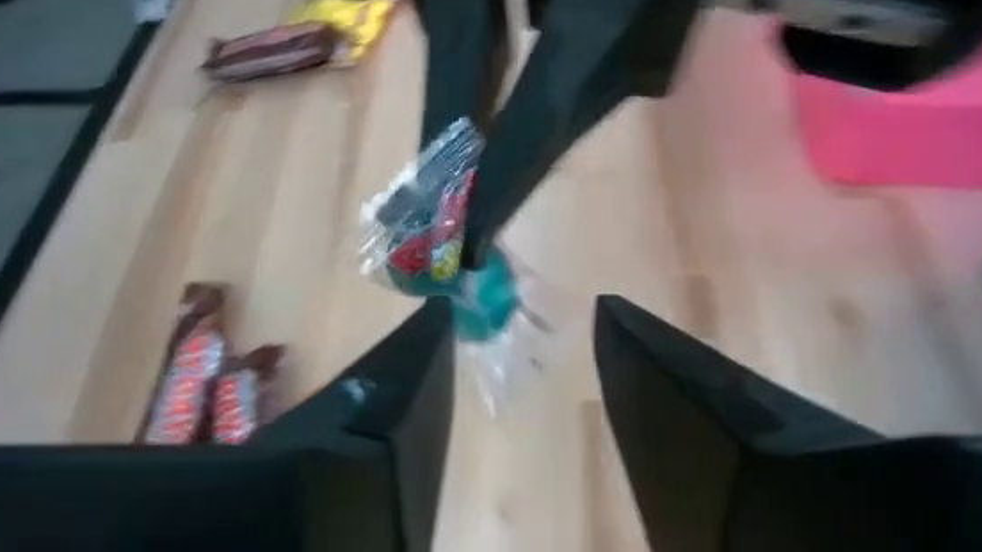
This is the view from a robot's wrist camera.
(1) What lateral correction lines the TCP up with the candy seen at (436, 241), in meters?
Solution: Left 0.020 meters
